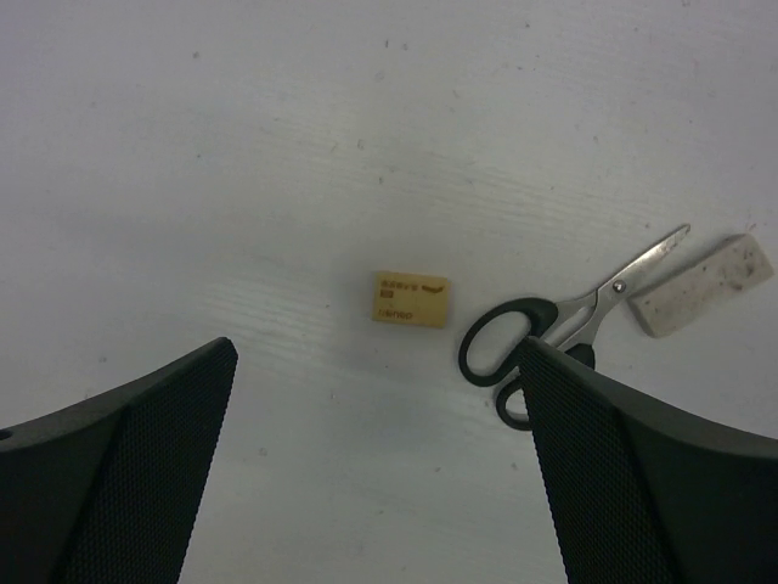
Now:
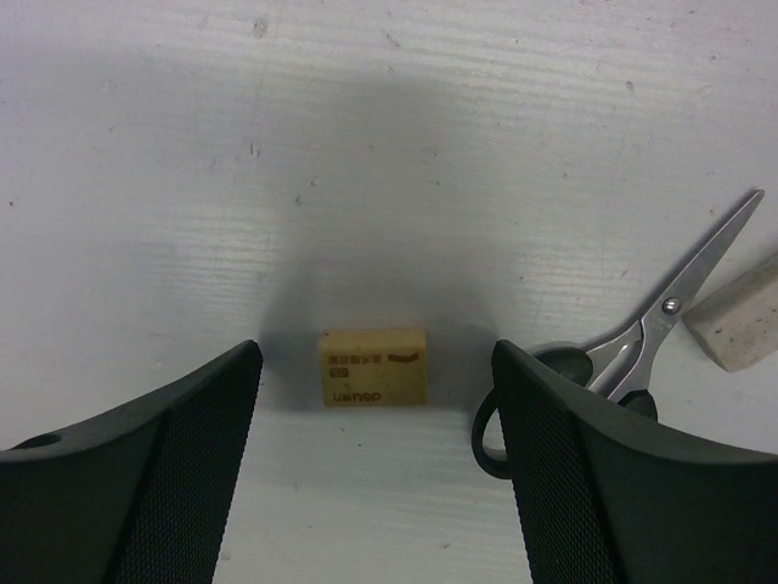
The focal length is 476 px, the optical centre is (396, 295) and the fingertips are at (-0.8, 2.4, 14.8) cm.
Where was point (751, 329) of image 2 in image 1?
[670, 304]
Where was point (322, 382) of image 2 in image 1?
[374, 300]
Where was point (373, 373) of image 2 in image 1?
[410, 297]
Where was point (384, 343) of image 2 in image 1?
[420, 279]
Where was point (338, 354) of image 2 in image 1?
[388, 279]
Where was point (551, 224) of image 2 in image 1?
[541, 216]
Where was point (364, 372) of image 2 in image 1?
[403, 296]
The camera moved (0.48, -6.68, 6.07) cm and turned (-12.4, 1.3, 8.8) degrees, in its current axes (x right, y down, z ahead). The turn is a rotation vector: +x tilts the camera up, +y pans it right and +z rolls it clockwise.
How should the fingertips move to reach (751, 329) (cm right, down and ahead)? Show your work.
Match in image 1: (670, 304)
Lens distortion: small
Without the rotation = (670, 304) rotated by (12.4, -1.3, -8.8) degrees = (654, 158)
Disparity in y = 158 - 329 = -171 px
Pixels from centre = 158 - 295 = -137 px
Depth = (focal length · move down - pixels from centre · move ahead) / disparity = (476 · (-6.68) - (-137) · 6.07) / (-171) = (-3179.68 - (-831.59)) / (-171) = -2348.09 / (-171) = 13.7 cm
Right of the camera ≈ 10.4 cm
Down from the camera ≈ 1.0 cm
Offset = (right, down, depth) - fingertips = (10.4, 1.0, 13.7) - (-0.8, 2.4, 14.8) = (11.2, -1.4, -1.1) cm
Between the fingers? no
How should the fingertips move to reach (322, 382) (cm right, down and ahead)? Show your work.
Match in image 1: (374, 300)
Lens distortion: small
Without the rotation = (374, 300) rotated by (12.4, -1.3, -8.8) degrees = (356, 200)
Disparity in y = 200 - 382 = -182 px
Pixels from centre = 200 - 295 = -95 px
Depth = (focal length · move down - pixels from centre · move ahead) / disparity = (476 · (-6.68) - (-95) · 6.07) / (-182) = (-3179.68 - (-576.65)) / (-182) = -2603.03 / (-182) = 14.3 cm
Right of the camera = (x - centre x) · depth / focal length = (322 - 396) · 14.3 / 476 = -2.2 cm
Down from the camera = (y - centre y) · depth / focal length = (382 - 295) · 14.3 / 476 = 2.6 cm
Offset = (right, down, depth) - fingertips = (-2.2, 2.6, 14.3) - (-0.8, 2.4, 14.8) = (-1.4, 0.2, -0.5) cm
Between the fingers? yes
